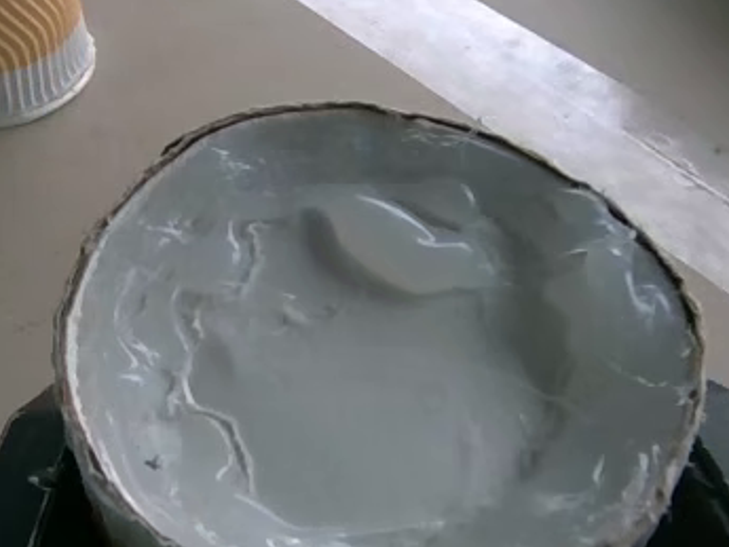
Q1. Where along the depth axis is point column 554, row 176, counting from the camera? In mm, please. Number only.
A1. 79

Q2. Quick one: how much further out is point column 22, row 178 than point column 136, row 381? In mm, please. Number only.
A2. 165

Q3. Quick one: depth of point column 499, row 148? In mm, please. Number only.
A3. 80

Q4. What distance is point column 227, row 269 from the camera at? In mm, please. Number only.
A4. 74

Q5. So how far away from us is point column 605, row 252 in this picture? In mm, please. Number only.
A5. 75

